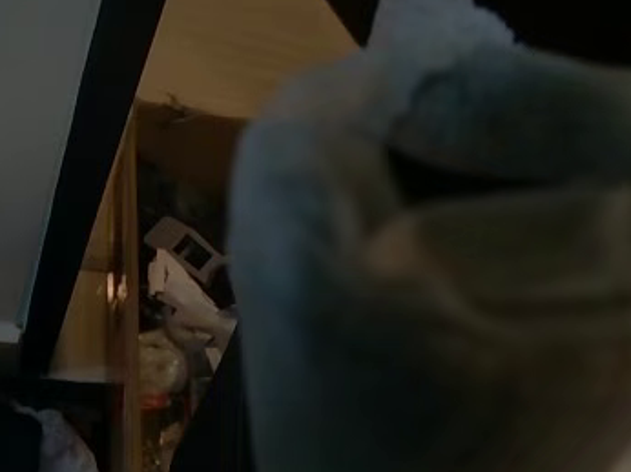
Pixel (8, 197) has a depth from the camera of 512 mm.
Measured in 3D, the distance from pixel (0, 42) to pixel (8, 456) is 404 mm.
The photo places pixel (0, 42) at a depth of 393 mm.
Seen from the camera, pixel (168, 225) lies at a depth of 798 mm.
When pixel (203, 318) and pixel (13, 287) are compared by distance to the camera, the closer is pixel (13, 287).
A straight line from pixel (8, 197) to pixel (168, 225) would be 293 mm long.
